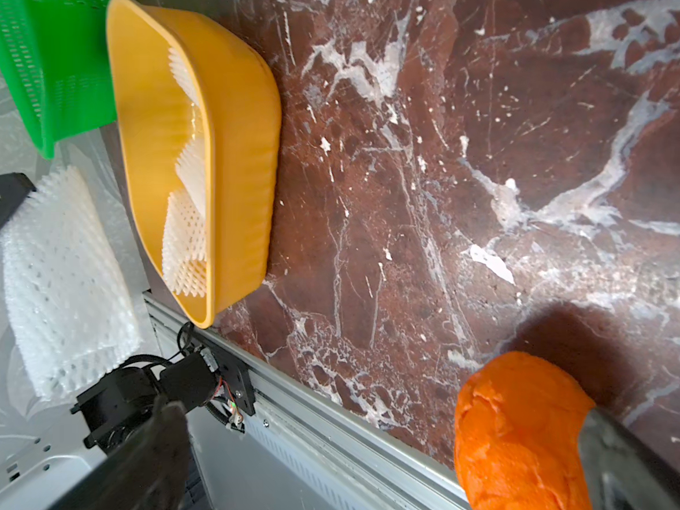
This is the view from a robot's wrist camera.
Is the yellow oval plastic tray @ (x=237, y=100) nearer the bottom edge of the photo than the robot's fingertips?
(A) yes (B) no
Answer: B
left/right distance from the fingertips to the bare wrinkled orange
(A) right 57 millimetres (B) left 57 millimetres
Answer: A
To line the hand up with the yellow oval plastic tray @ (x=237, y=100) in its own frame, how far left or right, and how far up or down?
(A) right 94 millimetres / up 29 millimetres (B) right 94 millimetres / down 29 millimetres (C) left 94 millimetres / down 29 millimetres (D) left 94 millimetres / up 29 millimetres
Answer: D
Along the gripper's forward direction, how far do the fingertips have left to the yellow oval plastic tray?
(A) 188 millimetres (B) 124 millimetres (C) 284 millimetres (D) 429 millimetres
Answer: A
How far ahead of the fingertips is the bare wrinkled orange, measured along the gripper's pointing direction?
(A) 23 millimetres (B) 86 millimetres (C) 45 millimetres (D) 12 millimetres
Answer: C
